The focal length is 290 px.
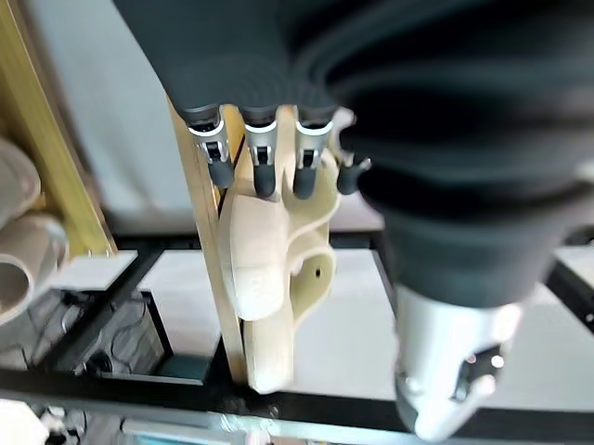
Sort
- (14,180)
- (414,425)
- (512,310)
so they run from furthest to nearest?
(14,180), (414,425), (512,310)

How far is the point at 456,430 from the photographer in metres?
0.198

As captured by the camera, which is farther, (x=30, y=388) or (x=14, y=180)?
(x=14, y=180)

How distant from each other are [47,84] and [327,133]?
0.444 metres

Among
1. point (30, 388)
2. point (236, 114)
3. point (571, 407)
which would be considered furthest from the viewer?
point (571, 407)

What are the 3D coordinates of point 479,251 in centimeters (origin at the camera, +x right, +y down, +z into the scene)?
(4.1, 0.3, 6.6)

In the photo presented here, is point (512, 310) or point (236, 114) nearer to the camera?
point (512, 310)

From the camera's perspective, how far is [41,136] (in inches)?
15.30

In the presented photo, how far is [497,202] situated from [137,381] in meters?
0.284

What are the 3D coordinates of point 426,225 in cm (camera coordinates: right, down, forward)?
(3.0, -0.4, 6.9)

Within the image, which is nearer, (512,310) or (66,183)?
(512,310)

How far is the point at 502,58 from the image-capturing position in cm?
4.4

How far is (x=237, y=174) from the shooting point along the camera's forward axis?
165mm

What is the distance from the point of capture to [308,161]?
0.126 meters

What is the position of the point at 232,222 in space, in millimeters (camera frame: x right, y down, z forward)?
(-37, -9, 155)

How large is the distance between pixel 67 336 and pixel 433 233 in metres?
0.363

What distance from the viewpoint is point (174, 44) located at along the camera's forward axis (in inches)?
2.56

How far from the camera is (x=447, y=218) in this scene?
65 millimetres

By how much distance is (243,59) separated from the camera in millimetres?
68

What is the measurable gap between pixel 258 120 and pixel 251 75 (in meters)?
0.026

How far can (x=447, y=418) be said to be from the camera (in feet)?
0.386

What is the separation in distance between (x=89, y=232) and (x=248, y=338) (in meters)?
0.408

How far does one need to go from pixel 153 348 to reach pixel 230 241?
1.619 m
